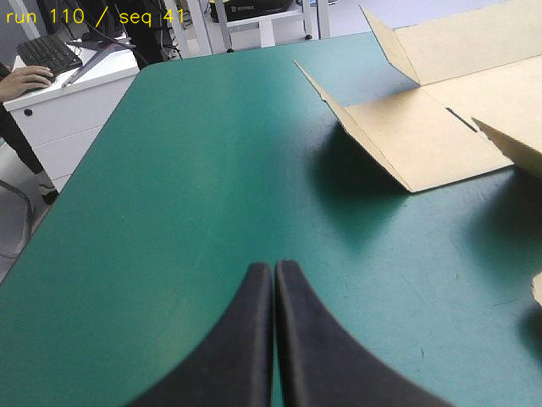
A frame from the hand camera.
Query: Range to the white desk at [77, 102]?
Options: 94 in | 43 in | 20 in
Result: 43 in
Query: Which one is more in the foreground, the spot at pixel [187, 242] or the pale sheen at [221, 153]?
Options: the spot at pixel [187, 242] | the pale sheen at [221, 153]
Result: the spot at pixel [187, 242]
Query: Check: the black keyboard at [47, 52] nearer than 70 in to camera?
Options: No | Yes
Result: Yes
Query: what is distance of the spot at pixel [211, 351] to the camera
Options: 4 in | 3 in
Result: 3 in
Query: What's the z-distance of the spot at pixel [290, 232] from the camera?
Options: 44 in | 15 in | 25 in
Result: 15 in
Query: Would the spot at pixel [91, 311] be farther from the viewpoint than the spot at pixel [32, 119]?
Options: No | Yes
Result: No
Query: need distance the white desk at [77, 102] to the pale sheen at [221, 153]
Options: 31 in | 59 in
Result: 31 in
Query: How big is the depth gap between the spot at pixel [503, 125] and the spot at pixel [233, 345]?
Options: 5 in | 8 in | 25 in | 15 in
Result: 15 in
